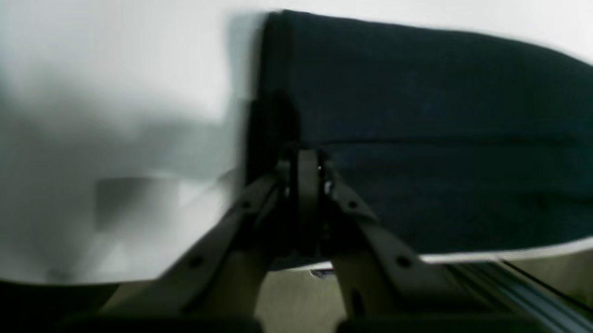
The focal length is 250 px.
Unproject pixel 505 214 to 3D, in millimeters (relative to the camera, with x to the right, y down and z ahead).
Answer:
(147, 33, 180)

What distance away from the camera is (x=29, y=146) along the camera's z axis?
15.5 centimetres

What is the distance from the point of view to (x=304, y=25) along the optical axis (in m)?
0.159

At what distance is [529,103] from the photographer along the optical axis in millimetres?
171

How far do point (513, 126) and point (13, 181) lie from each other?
33.5 centimetres

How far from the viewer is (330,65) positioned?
15.0 cm

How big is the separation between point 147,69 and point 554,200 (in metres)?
0.298

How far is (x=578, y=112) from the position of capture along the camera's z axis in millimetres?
180

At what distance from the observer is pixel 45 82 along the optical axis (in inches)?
5.89

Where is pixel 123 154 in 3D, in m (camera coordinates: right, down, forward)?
(-0.116, -0.010, 0.163)

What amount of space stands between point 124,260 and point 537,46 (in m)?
0.334

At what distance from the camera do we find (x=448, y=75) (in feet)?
0.530

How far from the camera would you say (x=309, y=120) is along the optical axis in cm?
15.3

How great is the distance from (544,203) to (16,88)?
1.190ft

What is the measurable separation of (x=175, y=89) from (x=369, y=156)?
5.11 inches

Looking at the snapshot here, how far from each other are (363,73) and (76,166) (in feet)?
0.630

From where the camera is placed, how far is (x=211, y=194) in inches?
6.86

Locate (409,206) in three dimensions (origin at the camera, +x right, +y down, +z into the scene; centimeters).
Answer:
(7.2, 2.5, 16.7)
